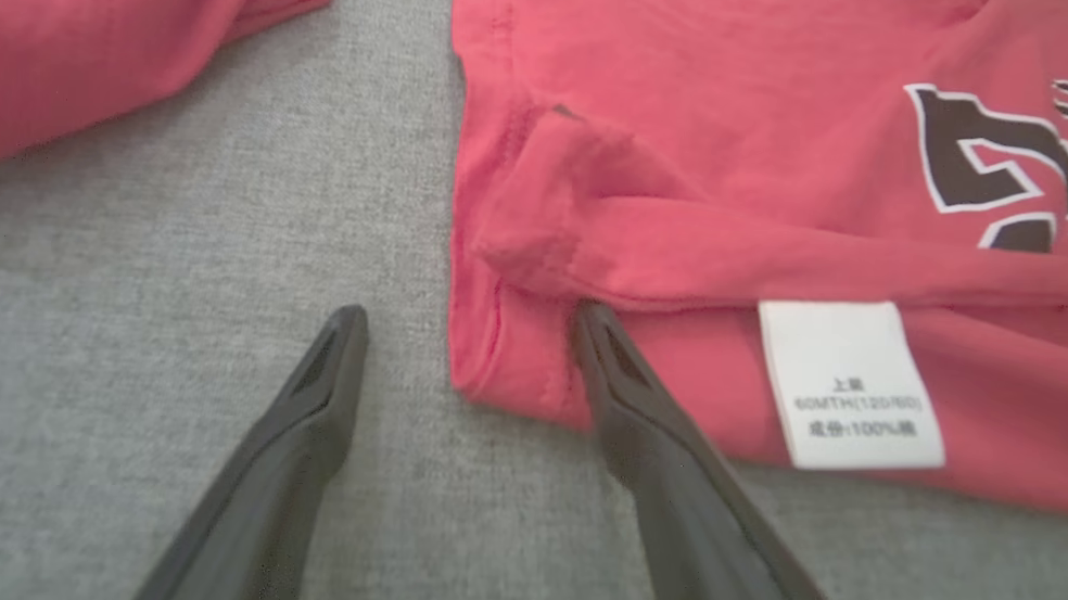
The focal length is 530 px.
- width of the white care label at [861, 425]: 0.027 metres.
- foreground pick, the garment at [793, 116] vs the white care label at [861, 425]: The white care label.
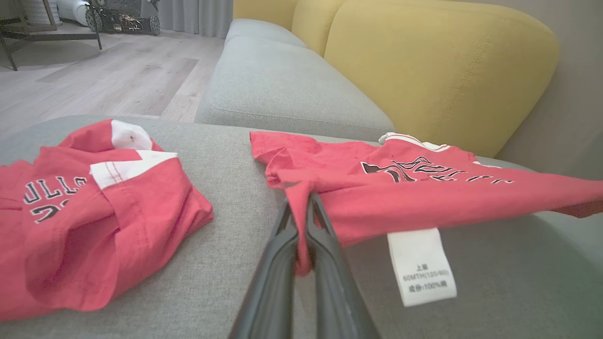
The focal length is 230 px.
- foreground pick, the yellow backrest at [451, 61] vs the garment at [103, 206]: The garment.
